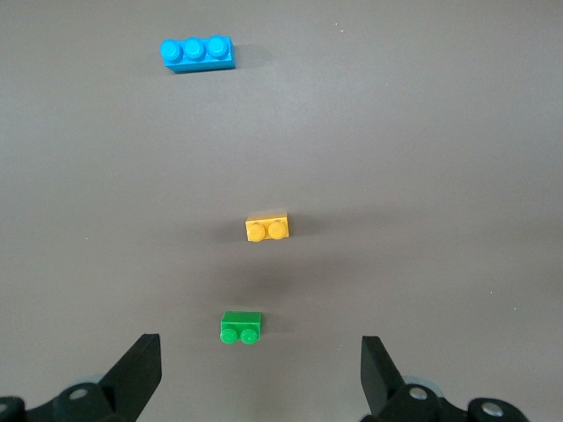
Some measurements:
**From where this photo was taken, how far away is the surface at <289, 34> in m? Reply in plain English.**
About 0.494 m.

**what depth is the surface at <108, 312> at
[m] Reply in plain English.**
Close to 0.581 m.

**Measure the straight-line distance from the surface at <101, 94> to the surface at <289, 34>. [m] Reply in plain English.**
~0.295 m

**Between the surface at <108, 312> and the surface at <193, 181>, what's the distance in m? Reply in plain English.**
Close to 0.275 m.

